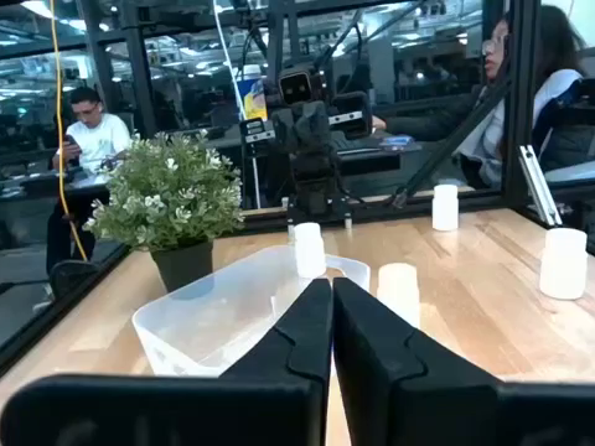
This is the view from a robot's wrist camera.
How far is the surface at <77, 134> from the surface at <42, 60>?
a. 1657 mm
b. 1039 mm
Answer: b
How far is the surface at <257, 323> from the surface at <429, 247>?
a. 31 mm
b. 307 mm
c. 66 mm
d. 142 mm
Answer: b
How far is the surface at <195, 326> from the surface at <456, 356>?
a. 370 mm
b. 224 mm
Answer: a
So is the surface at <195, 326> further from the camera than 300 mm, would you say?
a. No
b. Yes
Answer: b
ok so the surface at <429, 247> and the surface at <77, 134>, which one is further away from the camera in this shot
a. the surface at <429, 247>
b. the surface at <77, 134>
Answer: b
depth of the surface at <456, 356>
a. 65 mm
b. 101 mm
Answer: a
